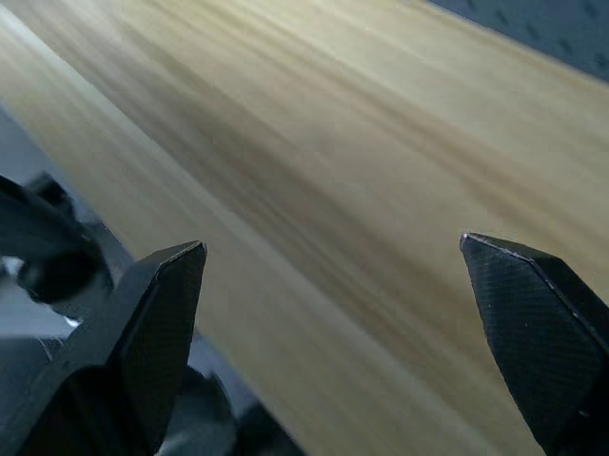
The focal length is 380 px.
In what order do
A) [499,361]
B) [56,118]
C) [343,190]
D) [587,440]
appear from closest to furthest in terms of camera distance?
1. [587,440]
2. [499,361]
3. [343,190]
4. [56,118]

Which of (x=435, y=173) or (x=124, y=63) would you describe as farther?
(x=124, y=63)

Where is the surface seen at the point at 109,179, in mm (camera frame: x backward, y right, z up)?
(-208, -107, 27)

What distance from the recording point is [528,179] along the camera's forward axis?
0.19 metres

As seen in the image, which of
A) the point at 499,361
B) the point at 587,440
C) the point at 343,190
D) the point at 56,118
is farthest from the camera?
the point at 56,118

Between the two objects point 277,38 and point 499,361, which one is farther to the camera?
point 277,38

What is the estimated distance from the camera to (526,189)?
0.19m

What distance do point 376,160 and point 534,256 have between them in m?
0.14

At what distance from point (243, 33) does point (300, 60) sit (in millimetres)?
56

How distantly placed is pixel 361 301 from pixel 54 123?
22.1cm

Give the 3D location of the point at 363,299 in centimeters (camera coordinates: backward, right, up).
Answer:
(-16.0, 2.7, -3.1)

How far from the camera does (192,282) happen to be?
9.2 cm

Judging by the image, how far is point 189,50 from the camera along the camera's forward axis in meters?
0.27

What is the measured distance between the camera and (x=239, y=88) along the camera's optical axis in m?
0.24

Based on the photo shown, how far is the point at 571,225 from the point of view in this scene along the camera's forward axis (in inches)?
6.91

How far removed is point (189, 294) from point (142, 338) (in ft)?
0.09

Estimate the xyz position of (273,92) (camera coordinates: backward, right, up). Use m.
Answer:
(-0.236, -0.017, 0.085)

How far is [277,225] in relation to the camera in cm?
18.5

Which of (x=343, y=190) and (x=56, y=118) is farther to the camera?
(x=56, y=118)

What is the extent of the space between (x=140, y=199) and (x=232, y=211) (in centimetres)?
5.2

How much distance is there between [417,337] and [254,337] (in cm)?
6.6

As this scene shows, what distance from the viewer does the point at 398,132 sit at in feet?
0.71

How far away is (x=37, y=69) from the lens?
0.873 feet
